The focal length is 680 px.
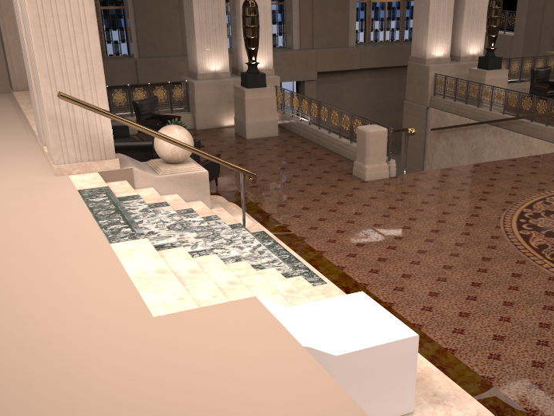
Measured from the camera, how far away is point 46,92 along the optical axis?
8034 millimetres

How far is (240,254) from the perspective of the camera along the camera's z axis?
7235 mm

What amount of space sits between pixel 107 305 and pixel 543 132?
1129 centimetres

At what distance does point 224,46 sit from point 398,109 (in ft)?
38.6

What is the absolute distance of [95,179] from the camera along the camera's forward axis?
8.15 meters

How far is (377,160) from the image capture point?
37.2 feet

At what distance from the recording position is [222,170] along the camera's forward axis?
12113 mm

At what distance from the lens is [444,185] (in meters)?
11.0

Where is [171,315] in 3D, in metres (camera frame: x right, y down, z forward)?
(-0.74, 0.75, 4.81)

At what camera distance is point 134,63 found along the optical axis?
21108mm

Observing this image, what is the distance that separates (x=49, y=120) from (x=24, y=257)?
2644 mm

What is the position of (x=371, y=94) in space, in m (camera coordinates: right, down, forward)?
(3.39, -3.98, 25.10)

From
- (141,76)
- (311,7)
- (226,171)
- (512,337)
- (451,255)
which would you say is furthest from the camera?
(311,7)

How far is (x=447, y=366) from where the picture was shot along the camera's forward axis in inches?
229

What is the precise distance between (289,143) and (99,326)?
9608 mm

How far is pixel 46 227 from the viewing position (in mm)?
6616

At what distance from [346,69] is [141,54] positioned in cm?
674

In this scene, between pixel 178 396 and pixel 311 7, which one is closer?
pixel 178 396

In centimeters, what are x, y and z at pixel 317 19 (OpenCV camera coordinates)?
(133, -596, 2321)

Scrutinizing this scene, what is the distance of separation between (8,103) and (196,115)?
381cm

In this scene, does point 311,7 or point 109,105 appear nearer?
point 109,105

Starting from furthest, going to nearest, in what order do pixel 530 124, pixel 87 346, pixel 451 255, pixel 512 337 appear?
pixel 530 124, pixel 451 255, pixel 512 337, pixel 87 346

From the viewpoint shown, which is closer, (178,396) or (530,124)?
(178,396)
